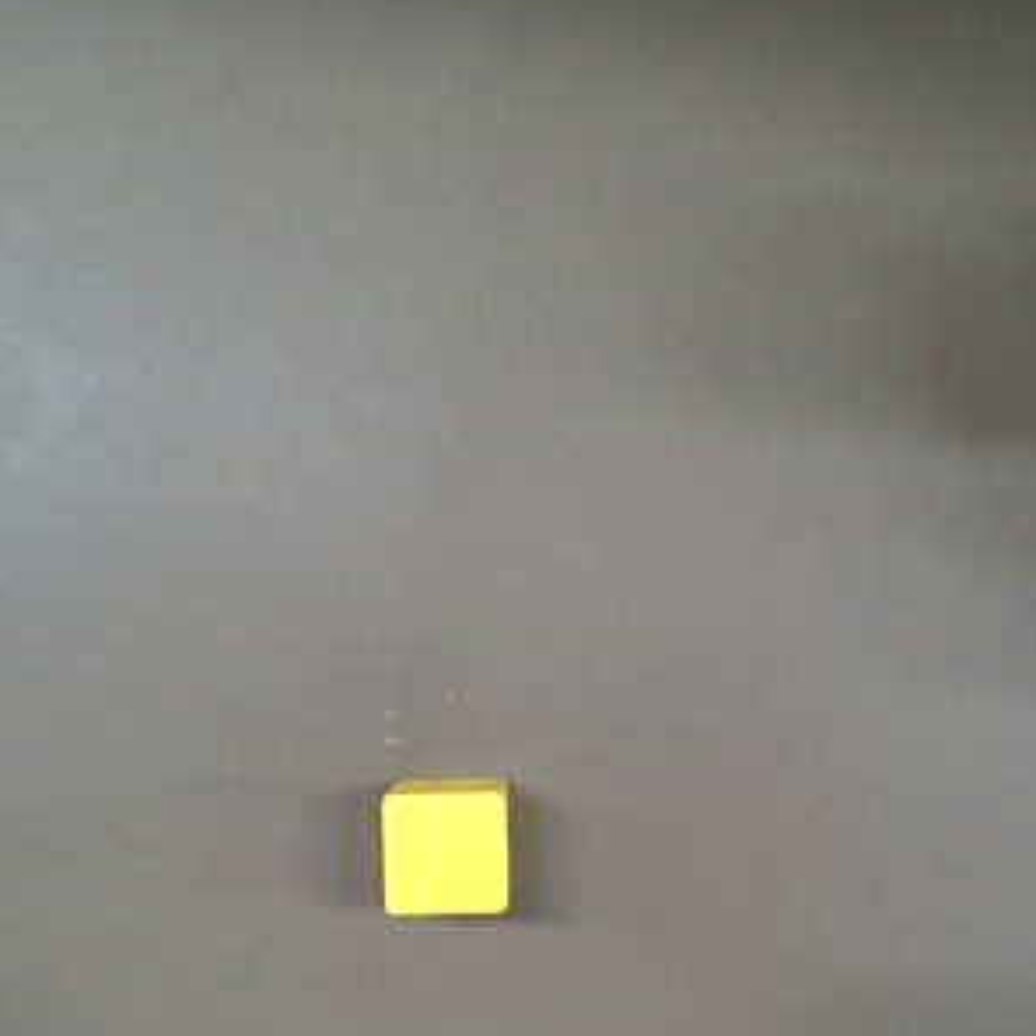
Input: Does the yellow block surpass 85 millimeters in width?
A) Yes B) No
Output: B)
